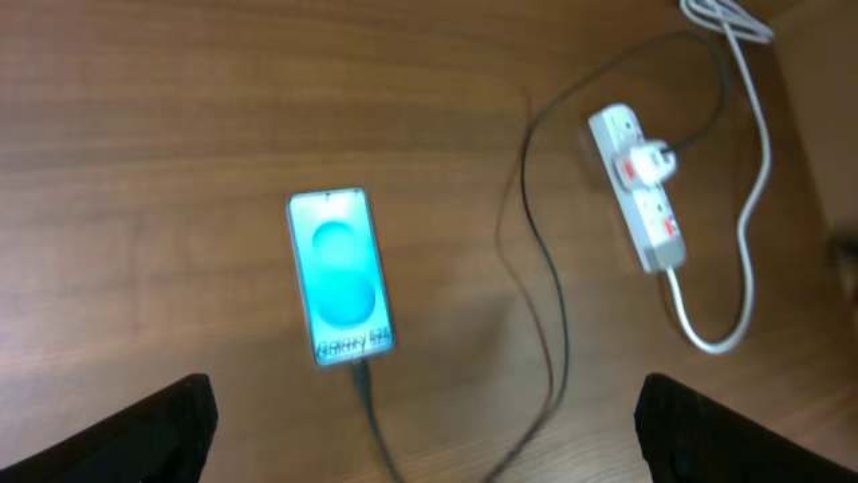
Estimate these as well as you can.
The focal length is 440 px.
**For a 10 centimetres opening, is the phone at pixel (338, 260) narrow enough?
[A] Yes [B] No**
[A] Yes

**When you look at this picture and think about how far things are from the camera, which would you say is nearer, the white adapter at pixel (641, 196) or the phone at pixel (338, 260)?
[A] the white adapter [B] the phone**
[B] the phone

